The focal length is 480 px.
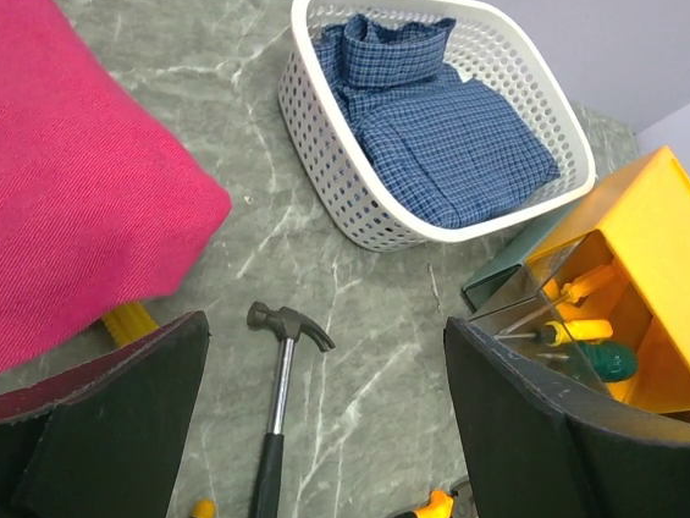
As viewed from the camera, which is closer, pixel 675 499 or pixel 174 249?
pixel 675 499

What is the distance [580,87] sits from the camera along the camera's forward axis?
2.507 ft

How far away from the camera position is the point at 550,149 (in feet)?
1.83

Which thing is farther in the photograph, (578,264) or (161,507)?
(578,264)

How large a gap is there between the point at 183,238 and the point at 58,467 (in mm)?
179

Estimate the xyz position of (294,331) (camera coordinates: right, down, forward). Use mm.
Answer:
(-35, 51, 336)

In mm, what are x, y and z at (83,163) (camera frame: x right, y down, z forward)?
(-129, -47, 235)

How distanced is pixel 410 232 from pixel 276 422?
0.542ft

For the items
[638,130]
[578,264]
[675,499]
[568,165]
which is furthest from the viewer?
[638,130]

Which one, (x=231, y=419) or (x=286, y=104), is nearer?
(x=231, y=419)

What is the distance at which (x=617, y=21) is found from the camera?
2.102 ft

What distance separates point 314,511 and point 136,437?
248mm

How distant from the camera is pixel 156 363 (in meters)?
0.11

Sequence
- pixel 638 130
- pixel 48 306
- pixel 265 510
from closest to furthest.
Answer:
pixel 48 306, pixel 265 510, pixel 638 130

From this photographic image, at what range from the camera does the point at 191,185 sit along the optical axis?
261mm

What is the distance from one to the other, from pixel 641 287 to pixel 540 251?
0.08m

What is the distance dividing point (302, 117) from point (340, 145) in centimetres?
7.0

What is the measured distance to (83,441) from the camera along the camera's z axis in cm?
8.0

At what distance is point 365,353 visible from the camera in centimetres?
37.9

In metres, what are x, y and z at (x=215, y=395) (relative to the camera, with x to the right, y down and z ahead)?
(-0.083, 0.087, 0.304)

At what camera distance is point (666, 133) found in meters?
0.87

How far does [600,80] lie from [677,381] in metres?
0.54

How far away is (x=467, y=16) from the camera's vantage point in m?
0.52
